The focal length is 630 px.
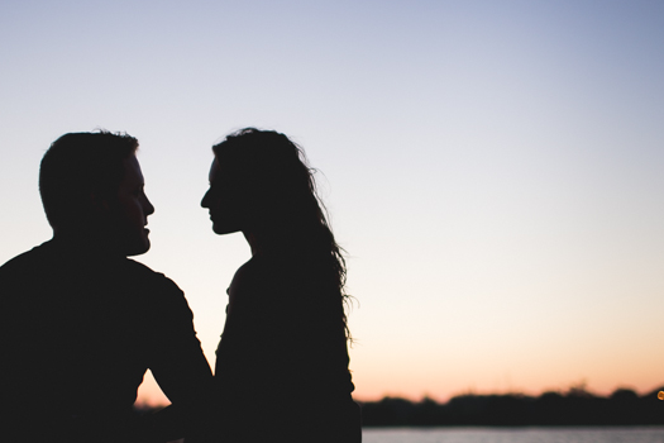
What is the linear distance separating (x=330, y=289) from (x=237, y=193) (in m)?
0.80

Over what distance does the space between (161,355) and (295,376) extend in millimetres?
718

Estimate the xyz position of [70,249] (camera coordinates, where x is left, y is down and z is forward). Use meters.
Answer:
(0.98, 0.10, 2.24)

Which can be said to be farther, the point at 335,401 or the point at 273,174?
the point at 273,174

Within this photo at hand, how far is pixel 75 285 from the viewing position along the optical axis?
2.13 meters

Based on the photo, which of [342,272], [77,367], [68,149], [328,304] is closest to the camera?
[77,367]

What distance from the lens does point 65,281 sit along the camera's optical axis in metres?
2.13

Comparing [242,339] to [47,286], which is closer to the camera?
[47,286]

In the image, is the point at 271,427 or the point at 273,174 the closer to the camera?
the point at 271,427

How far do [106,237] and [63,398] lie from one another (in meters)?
0.76

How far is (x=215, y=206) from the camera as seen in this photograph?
11.4 ft

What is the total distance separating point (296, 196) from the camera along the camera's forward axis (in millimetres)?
3551

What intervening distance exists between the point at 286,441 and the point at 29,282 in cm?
127

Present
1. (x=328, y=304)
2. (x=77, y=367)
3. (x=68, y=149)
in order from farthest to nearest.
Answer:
1. (x=328, y=304)
2. (x=68, y=149)
3. (x=77, y=367)

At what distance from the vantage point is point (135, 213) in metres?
2.62

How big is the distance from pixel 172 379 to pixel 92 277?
50cm

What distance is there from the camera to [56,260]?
2.20 meters

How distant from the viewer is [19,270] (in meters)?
2.15

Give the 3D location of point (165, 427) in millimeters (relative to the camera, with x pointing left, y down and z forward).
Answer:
(641, 790, 2298)

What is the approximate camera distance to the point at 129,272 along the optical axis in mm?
2257

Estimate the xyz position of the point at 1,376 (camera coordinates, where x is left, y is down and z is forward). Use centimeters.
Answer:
(112, 53, 199)

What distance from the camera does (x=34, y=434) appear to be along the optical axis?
1.91m

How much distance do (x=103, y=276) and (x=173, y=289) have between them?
0.32 m
